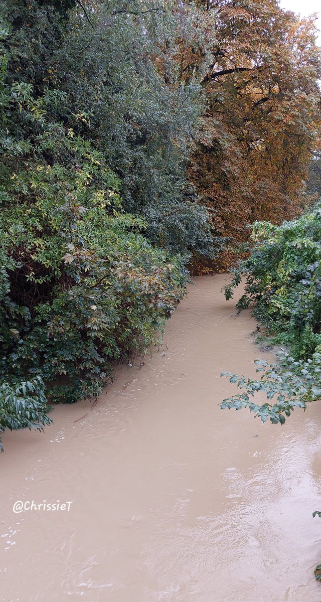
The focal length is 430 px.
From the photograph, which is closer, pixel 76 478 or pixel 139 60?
pixel 76 478

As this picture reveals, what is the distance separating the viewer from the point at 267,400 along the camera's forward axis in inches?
211

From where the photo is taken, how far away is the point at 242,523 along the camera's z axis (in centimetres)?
341

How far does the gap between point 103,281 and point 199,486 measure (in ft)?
8.20

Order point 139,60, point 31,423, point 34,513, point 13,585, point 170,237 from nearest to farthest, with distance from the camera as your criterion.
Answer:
point 13,585 → point 34,513 → point 31,423 → point 139,60 → point 170,237

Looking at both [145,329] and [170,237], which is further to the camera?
[170,237]

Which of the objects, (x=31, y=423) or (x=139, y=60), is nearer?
(x=31, y=423)

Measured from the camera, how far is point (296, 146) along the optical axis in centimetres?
1530

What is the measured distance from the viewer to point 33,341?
5.18 meters

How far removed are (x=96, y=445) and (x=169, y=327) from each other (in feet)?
14.1

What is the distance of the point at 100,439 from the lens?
184 inches

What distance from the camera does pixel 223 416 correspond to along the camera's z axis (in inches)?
200

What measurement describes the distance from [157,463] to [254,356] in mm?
3053

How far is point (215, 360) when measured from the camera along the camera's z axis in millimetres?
6785

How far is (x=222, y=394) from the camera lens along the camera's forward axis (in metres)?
5.61

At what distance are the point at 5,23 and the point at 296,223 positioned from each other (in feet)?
18.0

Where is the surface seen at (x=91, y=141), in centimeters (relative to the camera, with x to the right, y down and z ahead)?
(-109, -250, 680)

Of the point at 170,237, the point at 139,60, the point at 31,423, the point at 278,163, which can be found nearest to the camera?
the point at 31,423

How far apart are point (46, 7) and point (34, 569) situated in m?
6.54

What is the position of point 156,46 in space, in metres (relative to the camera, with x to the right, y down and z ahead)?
(-0.07, -4.60, 7.83)

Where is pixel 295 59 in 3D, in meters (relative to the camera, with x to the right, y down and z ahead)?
(4.30, -7.67, 13.80)

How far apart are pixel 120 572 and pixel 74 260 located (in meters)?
3.09

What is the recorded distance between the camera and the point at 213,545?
126 inches
